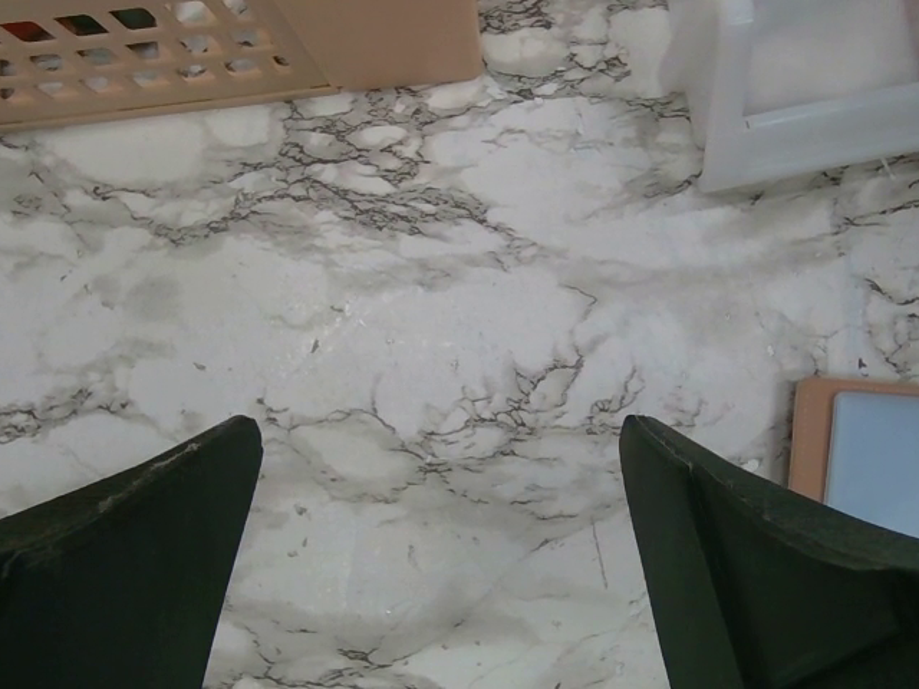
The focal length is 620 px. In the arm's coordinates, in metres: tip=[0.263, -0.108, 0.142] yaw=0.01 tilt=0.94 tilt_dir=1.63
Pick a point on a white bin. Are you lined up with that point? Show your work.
White bin: pixel (827, 82)
Going straight down, the gripper lands at: (474, 413)
Error right in the picture ~ 0.155 m
Error up in the picture ~ 0.143 m
Picture right, in the arm's axes = (cos(yaw), sin(yaw)) = (cos(0.01), sin(0.01)) = (1.000, 0.010)
Picture up, in the arm's axes = (-sin(yaw), cos(yaw)) = (-0.010, 1.000)
Move = error right * picture right + error up * picture up = 0.155 * (1.000, 0.010) + 0.143 * (-0.010, 1.000) = (0.154, 0.145) m
Goal = tip + move = (0.263, -0.108) + (0.154, 0.145) = (0.417, 0.037) m
Distance to move = sqrt(0.154**2 + 0.145**2) = 0.212 m
Lined up (within 0.02 m)? 0.212 >= 0.02, so no
